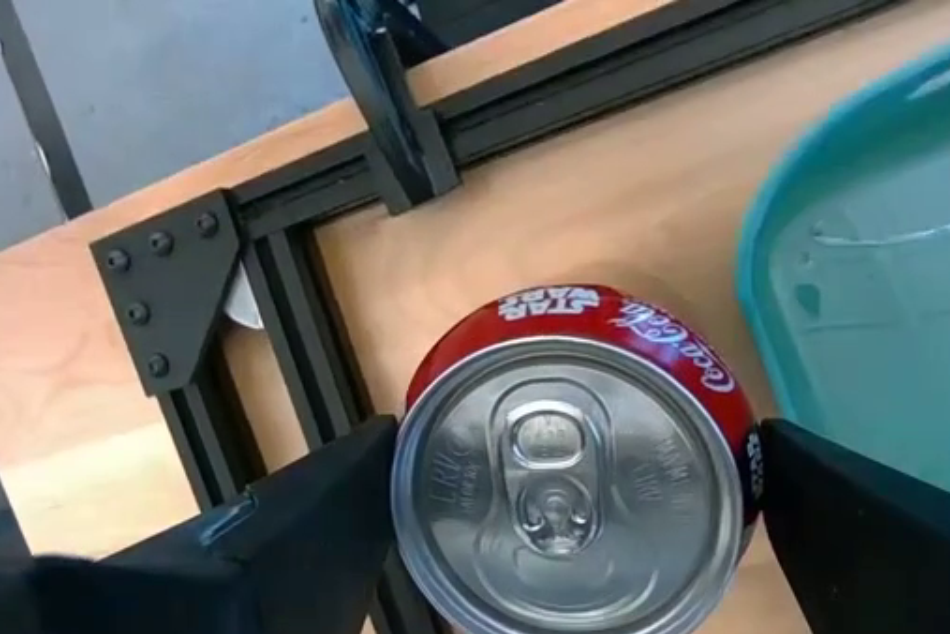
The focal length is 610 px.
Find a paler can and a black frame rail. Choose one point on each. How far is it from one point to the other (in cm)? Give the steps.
Paler can: at (576, 488), depth ≈ 9.4 cm
Black frame rail: at (167, 261), depth ≈ 20.2 cm
Gap in the image plane ≈ 13.4 cm
Depth gap = 20.2 - 9.4 = 10.8 cm
Total distance = √(gap in the image plane² + depth gap²) = √(13.4² + 10.8²) = 17.2 cm
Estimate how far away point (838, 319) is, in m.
0.18
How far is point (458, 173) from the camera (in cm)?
19.0
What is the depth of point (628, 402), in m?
0.09
